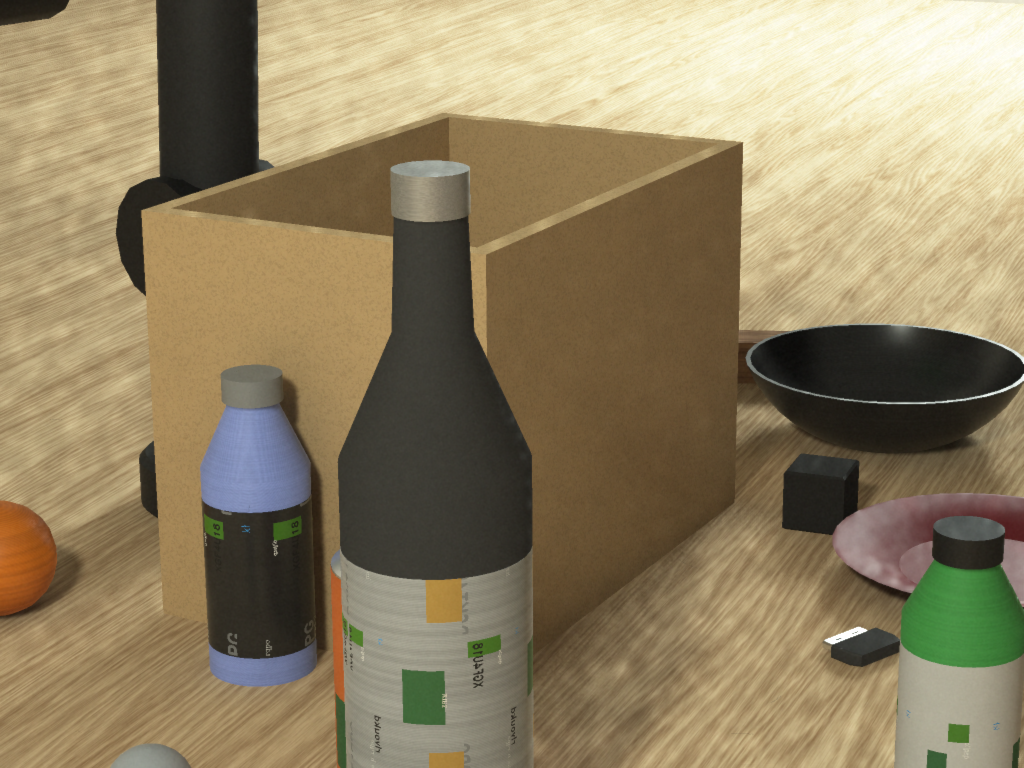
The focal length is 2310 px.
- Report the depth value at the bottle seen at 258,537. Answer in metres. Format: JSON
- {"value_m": 1.12}
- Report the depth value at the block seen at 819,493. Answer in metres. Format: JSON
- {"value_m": 1.33}
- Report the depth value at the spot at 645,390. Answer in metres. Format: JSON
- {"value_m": 1.25}
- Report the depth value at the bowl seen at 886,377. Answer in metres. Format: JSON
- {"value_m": 1.57}
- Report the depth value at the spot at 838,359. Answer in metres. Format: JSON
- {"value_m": 1.58}
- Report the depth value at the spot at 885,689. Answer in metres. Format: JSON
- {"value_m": 1.14}
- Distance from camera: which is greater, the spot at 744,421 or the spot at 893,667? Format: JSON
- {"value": "spot at 744,421"}
